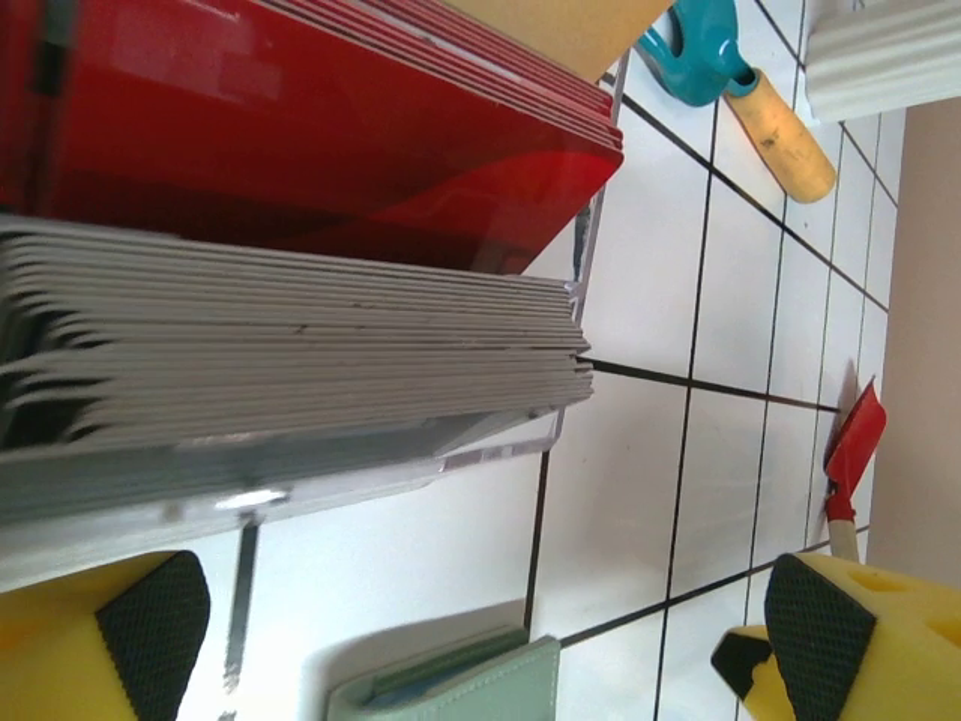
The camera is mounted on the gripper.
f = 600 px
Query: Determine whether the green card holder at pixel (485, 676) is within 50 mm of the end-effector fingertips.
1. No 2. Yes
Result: 1. No
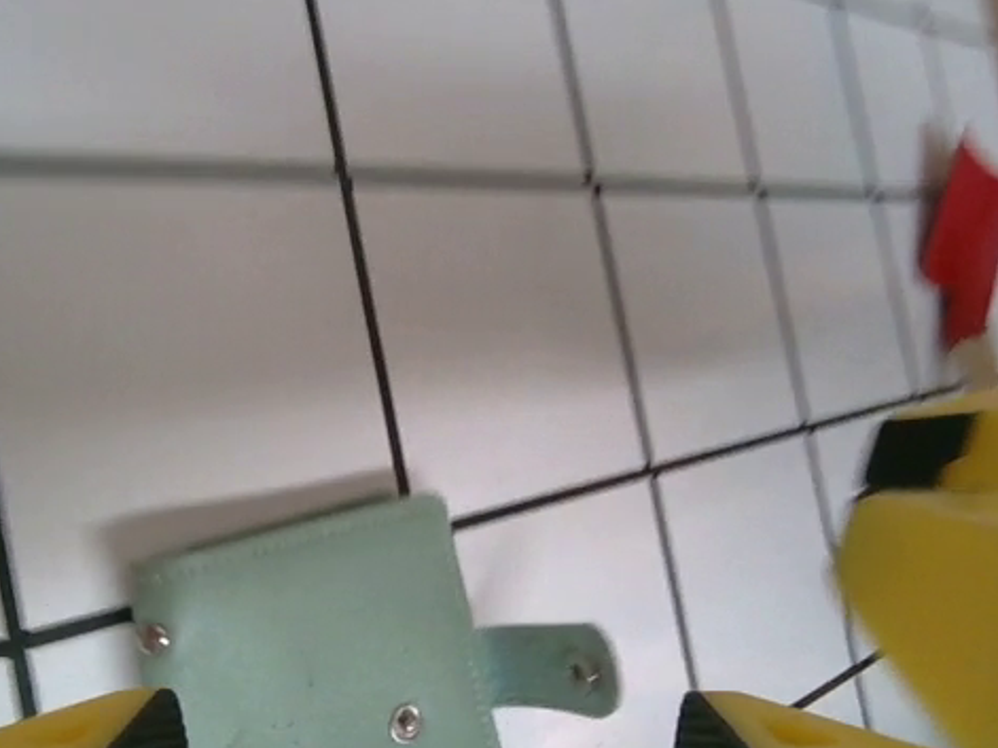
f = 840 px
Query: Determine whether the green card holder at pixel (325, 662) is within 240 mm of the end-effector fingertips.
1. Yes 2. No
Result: 1. Yes
